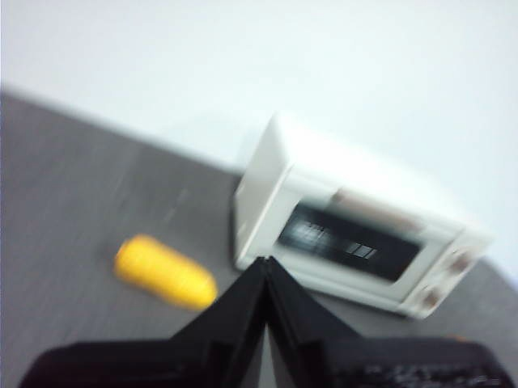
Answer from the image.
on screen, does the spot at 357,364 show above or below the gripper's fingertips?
In the image, the spot at 357,364 is below the gripper's fingertips.
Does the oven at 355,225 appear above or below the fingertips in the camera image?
In the camera image, the oven at 355,225 is above the fingertips.
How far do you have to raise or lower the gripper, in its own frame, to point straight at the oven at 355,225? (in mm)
The up/down move of the end effector in its own frame that lines it up with the oven at 355,225 is 160 millimetres down.
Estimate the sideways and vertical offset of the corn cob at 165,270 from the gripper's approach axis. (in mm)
Move 125 millimetres to the left and 178 millimetres down.
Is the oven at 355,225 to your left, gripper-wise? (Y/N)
N.
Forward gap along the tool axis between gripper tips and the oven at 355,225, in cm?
38.1 centimetres from the fingertips.
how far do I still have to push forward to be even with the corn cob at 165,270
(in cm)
29.1 centimetres forward.
